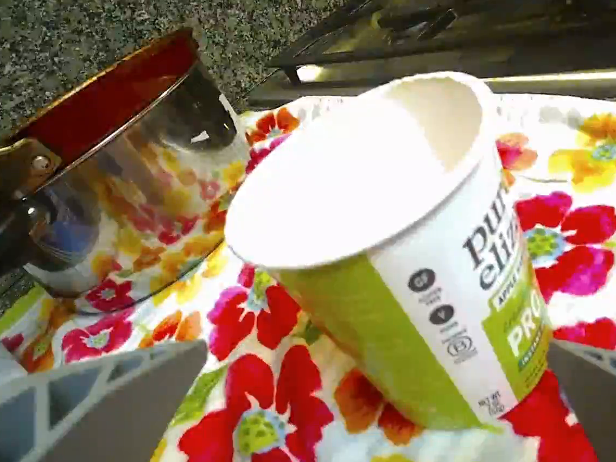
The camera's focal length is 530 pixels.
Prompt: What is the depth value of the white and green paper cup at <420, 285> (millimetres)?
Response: 129 mm

